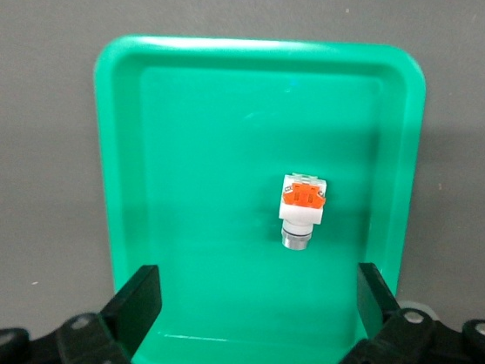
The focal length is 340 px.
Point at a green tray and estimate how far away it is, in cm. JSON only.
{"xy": [201, 165], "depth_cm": 31.1}
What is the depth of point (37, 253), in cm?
34.7
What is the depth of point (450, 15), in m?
0.271
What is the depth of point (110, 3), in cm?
28.2
